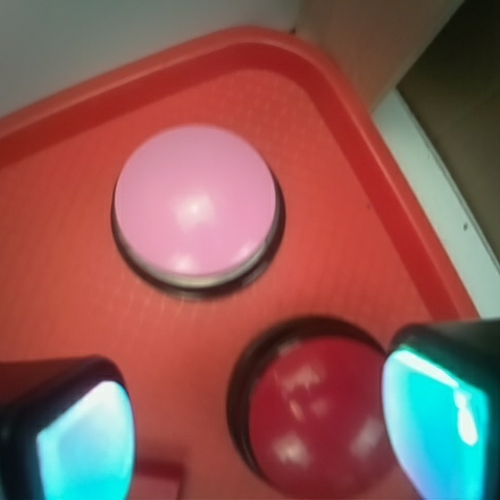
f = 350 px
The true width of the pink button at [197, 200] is 7.1 cm.
